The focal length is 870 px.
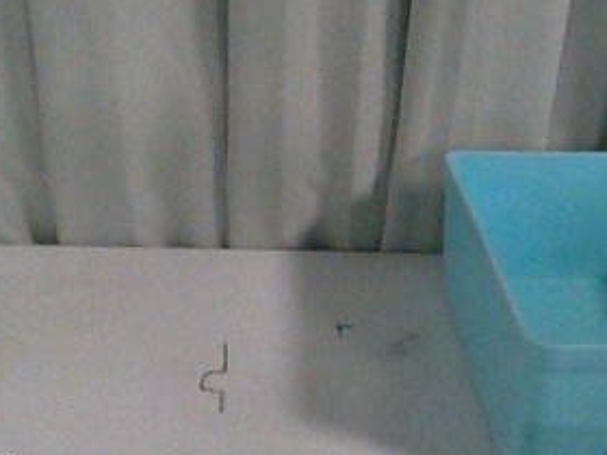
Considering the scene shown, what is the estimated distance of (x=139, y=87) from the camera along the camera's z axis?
0.61 m

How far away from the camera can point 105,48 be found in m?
0.59

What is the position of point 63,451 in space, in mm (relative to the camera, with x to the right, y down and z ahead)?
(-135, 126, 476)

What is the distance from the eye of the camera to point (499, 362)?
46.2 cm

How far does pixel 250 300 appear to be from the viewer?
0.62 meters

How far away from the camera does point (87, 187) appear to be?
2.129 ft

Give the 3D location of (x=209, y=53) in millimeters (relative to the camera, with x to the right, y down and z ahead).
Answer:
(-65, -119, 603)

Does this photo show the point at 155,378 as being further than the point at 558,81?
No

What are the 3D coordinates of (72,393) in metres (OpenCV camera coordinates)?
(-0.141, 0.102, 0.520)

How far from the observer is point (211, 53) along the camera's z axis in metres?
0.60

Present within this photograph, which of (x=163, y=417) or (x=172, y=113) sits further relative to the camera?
(x=172, y=113)

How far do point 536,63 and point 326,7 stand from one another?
14.7cm

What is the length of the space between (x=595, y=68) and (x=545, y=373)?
28.9 cm

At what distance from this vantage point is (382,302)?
0.62 meters

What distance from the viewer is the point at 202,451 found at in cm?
47.9

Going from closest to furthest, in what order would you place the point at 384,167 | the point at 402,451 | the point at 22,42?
the point at 402,451
the point at 22,42
the point at 384,167

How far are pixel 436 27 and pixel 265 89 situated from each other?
122 millimetres

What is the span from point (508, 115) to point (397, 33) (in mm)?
98

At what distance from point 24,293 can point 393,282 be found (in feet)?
0.88

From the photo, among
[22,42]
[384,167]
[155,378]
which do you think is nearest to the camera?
[155,378]

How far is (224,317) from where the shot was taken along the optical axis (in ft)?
1.96

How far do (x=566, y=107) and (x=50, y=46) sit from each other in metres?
0.36

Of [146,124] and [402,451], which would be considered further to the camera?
[146,124]
